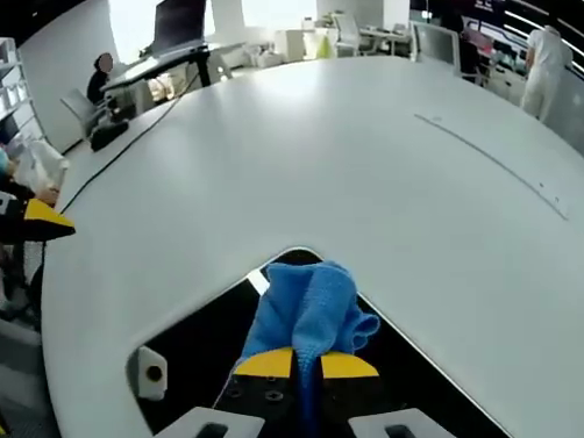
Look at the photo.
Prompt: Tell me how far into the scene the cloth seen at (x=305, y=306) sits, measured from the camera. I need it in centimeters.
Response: 11.4 cm

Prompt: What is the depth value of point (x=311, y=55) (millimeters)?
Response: 3843 mm

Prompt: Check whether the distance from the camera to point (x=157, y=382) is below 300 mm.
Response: Yes

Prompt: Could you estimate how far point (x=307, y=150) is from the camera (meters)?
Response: 0.271 m

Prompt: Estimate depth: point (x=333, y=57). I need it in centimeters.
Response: 312.2 cm

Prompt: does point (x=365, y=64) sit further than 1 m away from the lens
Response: No

